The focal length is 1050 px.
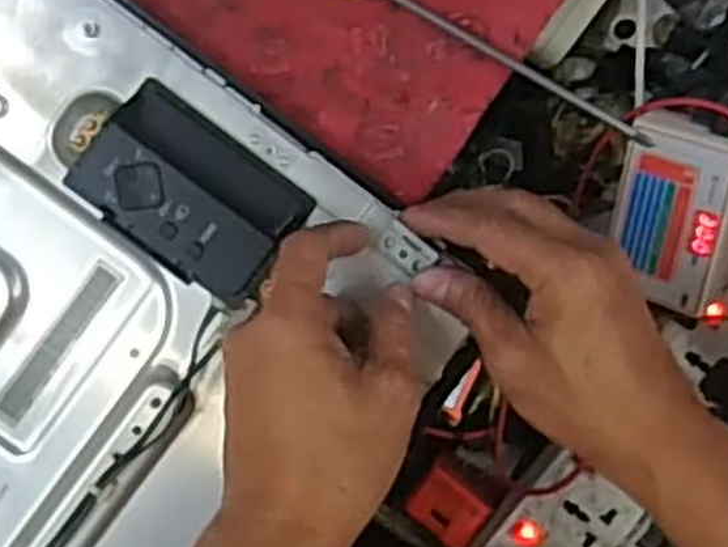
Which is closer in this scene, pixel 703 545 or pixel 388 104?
pixel 703 545

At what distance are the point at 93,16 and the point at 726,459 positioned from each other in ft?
1.037

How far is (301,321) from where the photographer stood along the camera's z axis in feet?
1.280

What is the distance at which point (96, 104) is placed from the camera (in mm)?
455

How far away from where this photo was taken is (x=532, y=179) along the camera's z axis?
608mm

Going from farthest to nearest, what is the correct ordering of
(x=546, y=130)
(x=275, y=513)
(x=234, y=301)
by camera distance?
(x=546, y=130)
(x=234, y=301)
(x=275, y=513)

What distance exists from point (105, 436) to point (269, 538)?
0.421 feet

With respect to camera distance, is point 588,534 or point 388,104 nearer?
point 388,104

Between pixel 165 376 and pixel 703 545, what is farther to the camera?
pixel 165 376

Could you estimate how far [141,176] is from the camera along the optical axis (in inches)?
17.15

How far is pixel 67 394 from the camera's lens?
472mm

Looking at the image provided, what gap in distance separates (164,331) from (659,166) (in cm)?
26.4

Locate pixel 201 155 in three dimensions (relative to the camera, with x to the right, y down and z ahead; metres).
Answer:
(-0.070, -0.051, 0.454)

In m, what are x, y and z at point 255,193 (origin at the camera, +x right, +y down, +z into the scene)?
(-0.047, -0.035, 0.455)

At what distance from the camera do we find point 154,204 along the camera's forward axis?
43.7cm

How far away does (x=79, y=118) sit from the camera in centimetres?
45.5

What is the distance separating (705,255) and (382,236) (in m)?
0.186

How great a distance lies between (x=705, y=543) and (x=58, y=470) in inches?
10.84

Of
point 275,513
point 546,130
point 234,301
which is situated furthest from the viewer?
point 546,130

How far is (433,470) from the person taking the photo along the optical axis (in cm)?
62.0

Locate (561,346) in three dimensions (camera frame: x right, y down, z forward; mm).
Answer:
(77, 28, 409)

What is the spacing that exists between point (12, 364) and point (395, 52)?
0.724 feet

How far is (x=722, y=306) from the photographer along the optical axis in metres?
0.585
